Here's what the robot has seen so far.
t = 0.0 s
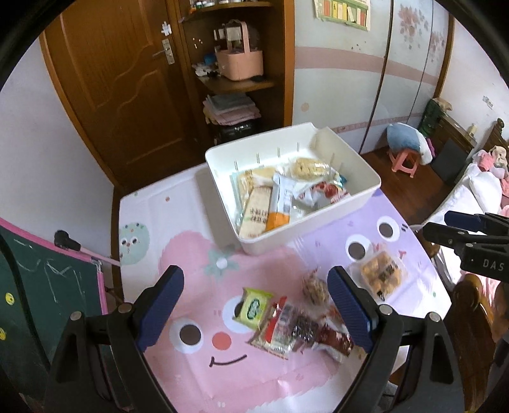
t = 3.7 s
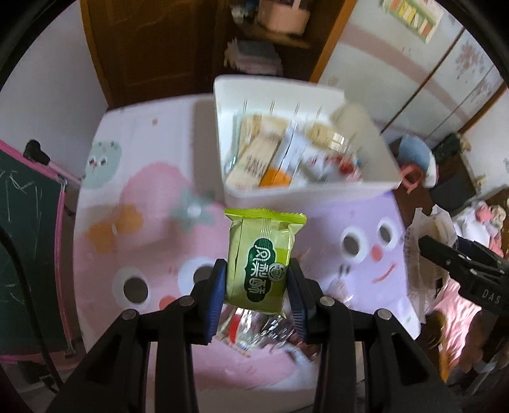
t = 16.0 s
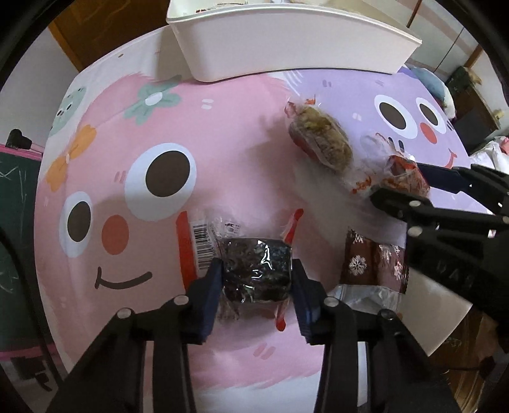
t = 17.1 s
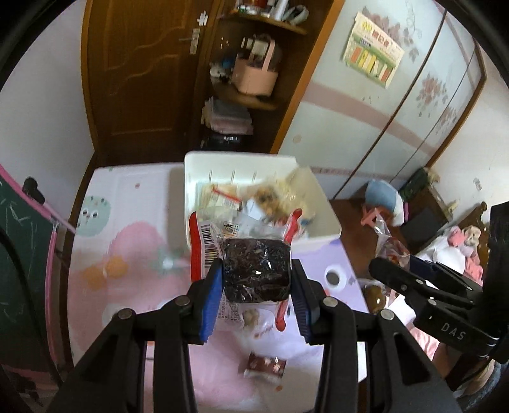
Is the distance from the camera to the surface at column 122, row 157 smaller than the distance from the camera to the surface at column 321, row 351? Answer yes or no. no
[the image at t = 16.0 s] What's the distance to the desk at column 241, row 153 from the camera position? 0.146 m
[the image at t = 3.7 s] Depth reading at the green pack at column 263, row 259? 0.109 m
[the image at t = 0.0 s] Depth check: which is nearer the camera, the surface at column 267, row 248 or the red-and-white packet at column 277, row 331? the red-and-white packet at column 277, row 331
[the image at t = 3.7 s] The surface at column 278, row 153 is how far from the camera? 0.297 m
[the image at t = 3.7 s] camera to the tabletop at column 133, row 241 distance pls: 0.256 m
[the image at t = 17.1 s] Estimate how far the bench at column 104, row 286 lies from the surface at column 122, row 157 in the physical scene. 1.441 m
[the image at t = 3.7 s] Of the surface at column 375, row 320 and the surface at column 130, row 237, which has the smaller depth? the surface at column 375, row 320
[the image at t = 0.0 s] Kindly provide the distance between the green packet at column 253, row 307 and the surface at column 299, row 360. 0.126 m
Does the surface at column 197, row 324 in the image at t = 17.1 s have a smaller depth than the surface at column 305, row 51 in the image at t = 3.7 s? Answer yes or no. yes
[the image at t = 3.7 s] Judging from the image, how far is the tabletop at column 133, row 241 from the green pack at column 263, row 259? 0.238 m
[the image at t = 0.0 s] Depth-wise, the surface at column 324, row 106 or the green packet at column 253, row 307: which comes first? the green packet at column 253, row 307
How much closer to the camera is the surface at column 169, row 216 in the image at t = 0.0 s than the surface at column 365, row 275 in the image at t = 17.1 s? 0.847 m
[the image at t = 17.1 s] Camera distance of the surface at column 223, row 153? 0.441 m
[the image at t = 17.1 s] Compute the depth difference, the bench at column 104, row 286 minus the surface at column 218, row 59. -0.692 m
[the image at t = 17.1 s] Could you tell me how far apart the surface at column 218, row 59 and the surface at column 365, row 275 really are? 1.865 m
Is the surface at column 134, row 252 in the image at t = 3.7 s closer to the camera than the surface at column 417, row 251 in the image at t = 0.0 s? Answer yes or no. yes
